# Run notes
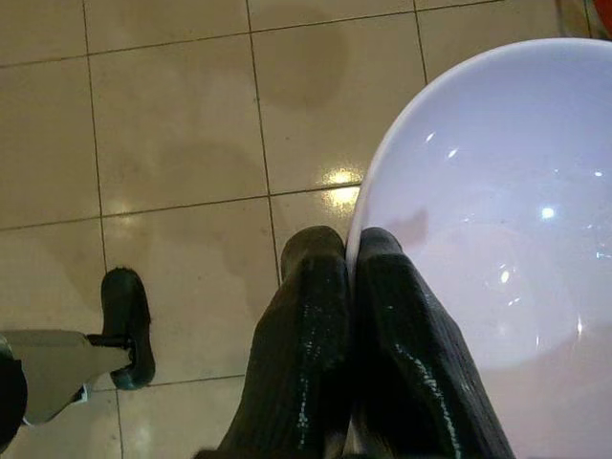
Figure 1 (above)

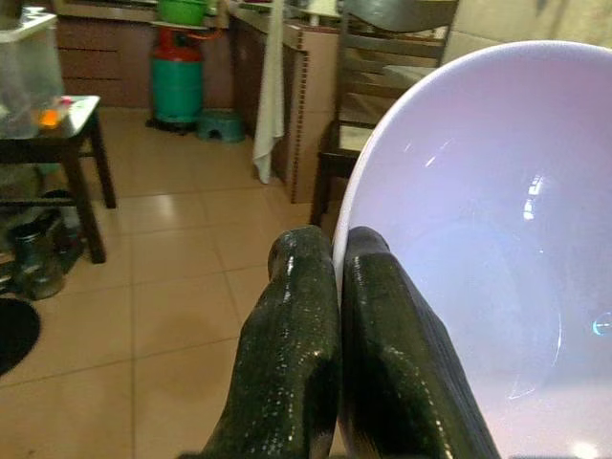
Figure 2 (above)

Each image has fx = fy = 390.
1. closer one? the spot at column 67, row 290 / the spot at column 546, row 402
The spot at column 546, row 402.
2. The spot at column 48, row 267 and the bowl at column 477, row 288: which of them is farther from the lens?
The spot at column 48, row 267.
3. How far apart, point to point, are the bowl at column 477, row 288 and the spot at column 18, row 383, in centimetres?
109.6 cm.
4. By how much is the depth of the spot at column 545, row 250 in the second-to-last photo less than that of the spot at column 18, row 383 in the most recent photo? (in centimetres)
75.3 cm.
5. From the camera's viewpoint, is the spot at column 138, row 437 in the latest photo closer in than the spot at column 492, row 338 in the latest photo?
No.
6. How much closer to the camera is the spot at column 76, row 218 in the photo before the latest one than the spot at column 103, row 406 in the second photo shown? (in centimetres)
17.8 cm.
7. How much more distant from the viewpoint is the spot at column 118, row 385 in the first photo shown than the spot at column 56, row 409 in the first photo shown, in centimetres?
23.0 cm.
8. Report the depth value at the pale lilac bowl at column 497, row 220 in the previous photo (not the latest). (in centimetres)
13.1 cm.
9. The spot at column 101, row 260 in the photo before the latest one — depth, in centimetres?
68.6 cm.
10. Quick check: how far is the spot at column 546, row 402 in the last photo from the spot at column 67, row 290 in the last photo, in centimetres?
125.6 cm.
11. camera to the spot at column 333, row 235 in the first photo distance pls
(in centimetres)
8.7 cm.
